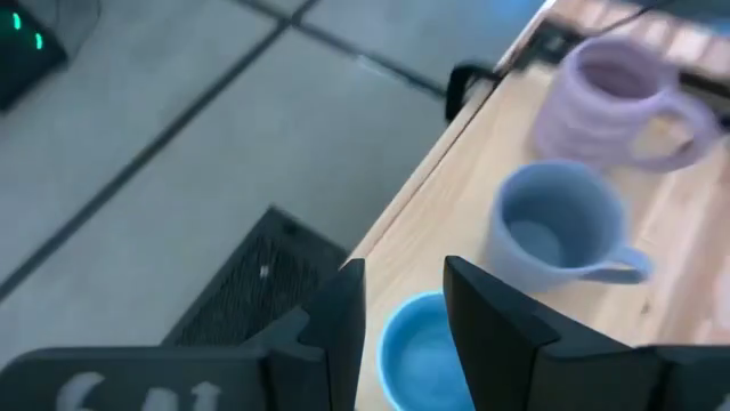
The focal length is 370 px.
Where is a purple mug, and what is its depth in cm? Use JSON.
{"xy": [614, 87], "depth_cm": 33.3}
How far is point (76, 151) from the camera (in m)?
1.852
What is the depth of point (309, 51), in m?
1.969
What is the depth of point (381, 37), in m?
1.952
